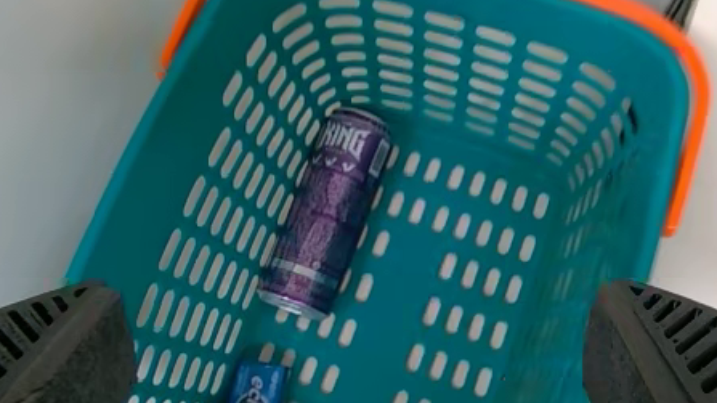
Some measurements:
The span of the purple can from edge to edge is 5.2 centimeters.
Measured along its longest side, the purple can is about 15.7 centimeters.
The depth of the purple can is 44.4 centimeters.
